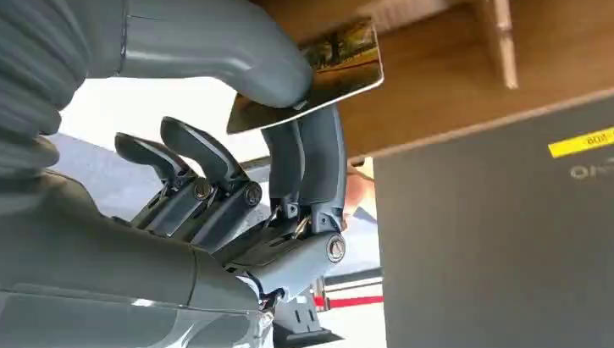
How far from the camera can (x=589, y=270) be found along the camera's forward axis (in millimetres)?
224

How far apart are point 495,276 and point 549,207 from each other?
0.063 m

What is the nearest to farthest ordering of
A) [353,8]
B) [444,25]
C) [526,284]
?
1. [353,8]
2. [444,25]
3. [526,284]

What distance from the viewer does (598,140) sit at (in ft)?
0.860

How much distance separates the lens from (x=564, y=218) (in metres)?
0.247

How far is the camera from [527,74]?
149 millimetres

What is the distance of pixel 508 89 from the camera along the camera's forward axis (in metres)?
0.150

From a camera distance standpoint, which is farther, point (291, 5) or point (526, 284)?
point (526, 284)

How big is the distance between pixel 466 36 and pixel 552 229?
161mm

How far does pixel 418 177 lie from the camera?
1.087 ft

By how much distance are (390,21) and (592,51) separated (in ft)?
0.280

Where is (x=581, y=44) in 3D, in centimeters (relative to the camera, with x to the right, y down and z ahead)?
(10.9, -5.2, 14.3)

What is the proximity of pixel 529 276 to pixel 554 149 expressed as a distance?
0.103 m

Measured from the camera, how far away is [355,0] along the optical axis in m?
0.134

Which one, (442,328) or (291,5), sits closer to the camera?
(291,5)

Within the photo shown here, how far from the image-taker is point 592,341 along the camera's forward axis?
0.672 feet

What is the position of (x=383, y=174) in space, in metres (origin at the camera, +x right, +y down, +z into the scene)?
(0.074, 0.000, 0.355)

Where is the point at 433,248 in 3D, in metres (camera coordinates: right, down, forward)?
(0.099, 0.059, 0.287)

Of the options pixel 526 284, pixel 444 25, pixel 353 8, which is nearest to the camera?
pixel 353 8

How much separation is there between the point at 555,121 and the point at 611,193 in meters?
0.072

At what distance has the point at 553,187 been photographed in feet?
0.860

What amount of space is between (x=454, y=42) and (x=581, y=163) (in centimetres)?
16.7

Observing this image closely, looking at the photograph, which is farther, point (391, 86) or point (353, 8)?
point (391, 86)
